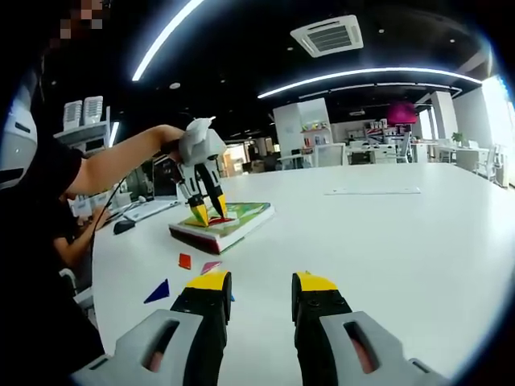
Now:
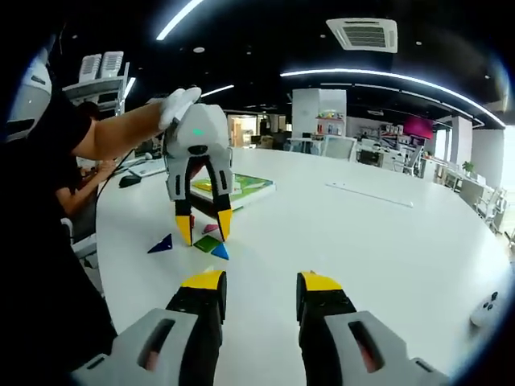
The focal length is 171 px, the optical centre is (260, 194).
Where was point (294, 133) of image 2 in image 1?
[283, 153]
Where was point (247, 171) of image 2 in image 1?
[242, 198]
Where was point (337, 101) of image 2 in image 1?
[318, 111]
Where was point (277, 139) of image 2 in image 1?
[267, 162]
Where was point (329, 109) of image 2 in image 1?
[312, 121]
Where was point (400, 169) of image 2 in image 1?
[393, 160]
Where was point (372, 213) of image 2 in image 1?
[383, 211]
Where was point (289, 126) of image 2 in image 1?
[277, 147]
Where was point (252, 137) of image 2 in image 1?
[243, 164]
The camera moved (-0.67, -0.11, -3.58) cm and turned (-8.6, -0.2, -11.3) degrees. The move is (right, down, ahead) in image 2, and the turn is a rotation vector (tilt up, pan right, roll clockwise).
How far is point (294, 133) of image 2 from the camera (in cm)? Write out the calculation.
Same point in image 1: (283, 153)
Lens distortion: small
Without the rotation = (283, 153) rotated by (8.6, 0.2, 11.3) degrees = (295, 131)
Parallax in y = 131 - 133 = -2 px, too small to triangulate
Depth ~ 477.3 cm
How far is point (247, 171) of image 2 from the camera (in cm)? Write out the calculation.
Same point in image 1: (242, 198)
Lens distortion: small
Without the rotation = (242, 198) rotated by (8.6, 0.2, 11.3) degrees = (245, 169)
Parallax in x = 245 - 247 = -2 px, too small to triangulate
Depth ~ 66.6 cm
